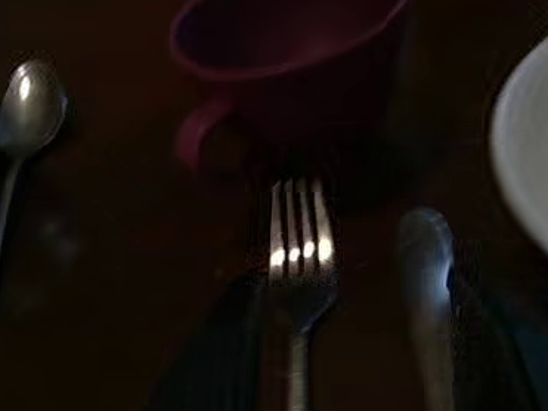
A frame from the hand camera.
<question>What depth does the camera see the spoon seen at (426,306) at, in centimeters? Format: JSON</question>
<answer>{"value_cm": 18.4}</answer>
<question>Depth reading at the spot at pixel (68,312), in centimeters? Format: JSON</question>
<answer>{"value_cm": 22.6}</answer>
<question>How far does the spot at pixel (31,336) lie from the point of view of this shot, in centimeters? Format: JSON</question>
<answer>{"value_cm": 22.2}</answer>
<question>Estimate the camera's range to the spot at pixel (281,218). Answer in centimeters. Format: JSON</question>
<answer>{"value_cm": 23.2}</answer>
